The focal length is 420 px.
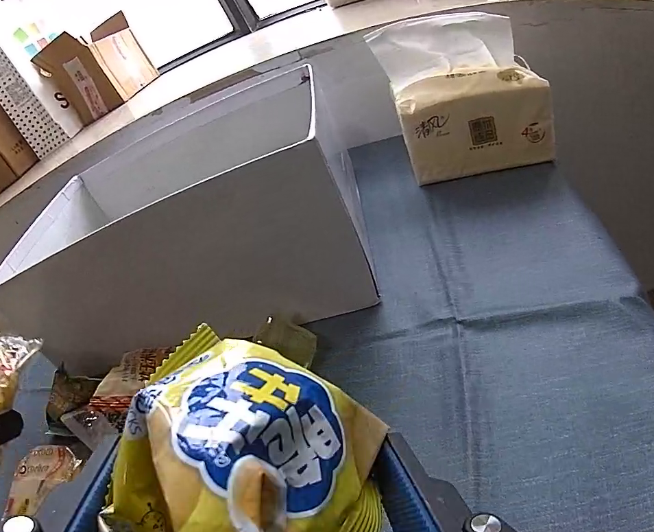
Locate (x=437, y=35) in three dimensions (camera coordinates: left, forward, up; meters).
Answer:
(-0.101, 0.315, 0.198)

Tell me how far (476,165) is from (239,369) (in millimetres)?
314

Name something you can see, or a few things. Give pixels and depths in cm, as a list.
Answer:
- yellow chip bag [256,474]: 7.0 cm
- tissue pack [475,125]: 31.9 cm
- box [202,220]: 22.9 cm

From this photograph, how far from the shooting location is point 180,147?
403 millimetres

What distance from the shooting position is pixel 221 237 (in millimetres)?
237

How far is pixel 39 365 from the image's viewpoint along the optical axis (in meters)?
0.362

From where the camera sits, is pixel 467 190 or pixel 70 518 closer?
pixel 70 518

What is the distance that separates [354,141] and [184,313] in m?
0.298

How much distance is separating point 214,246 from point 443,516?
200mm

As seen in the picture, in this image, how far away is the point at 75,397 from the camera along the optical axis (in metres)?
0.261

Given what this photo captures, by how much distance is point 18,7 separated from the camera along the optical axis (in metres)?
0.637

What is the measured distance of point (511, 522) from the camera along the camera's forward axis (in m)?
0.147

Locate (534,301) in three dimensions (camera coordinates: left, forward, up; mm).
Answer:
(-126, 233, -17)

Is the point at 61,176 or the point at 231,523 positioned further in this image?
the point at 61,176

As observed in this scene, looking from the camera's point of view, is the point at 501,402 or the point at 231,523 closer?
the point at 231,523

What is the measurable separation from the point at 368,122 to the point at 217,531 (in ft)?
1.499

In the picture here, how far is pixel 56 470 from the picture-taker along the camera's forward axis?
21.9 centimetres

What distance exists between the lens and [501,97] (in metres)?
0.301
